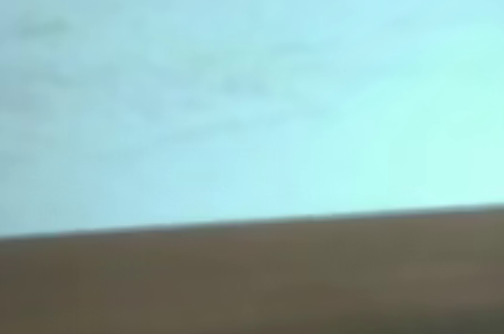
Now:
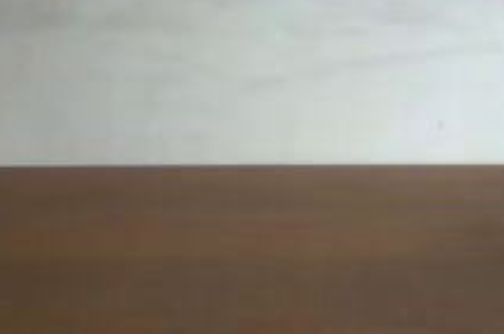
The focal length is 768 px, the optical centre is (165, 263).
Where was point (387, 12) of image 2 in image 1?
[224, 84]
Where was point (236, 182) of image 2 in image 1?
[95, 252]
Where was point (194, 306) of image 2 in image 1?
out of view
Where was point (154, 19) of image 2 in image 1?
[1, 100]
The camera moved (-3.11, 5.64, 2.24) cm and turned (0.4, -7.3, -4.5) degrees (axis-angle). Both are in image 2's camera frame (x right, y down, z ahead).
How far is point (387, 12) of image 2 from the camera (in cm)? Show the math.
Match in image 1: (224, 84)
Lens distortion: small
Without the rotation = (224, 84) rotated by (-0.4, 7.3, 4.5) degrees = (338, 95)
Shift in y = 95 - 12 = 83 px
Pixels from centre = 95 - 263 = -168 px
Depth = (focal length · move down - pixels from centre · move ahead) / shift = (768 · 5.64 - (-168) · 2.24) / 83 = (4331.52 - (-376.32)) / 83 = 4707.84 / 83 = 56.7 cm
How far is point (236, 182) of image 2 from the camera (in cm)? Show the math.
Match in image 1: (95, 252)
Lens distortion: small
Without the rotation = (95, 252) rotated by (-0.4, 7.3, 4.5) degrees = (194, 256)
Shift in y = 256 - 182 = 74 px
Pixels from centre = 256 - 263 = -7 px
Depth = (focal length · move down - pixels from centre · move ahead) / shift = (768 · 5.64 - (-7) · 2.24) / 74 = (4331.52 - (-15.68)) / 74 = 4347.2 / 74 = 58.7 cm
